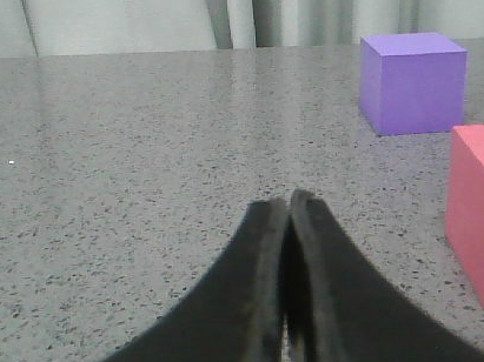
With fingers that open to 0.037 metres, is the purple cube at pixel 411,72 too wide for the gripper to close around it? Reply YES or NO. YES.
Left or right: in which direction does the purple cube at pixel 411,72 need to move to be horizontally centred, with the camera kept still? Left.
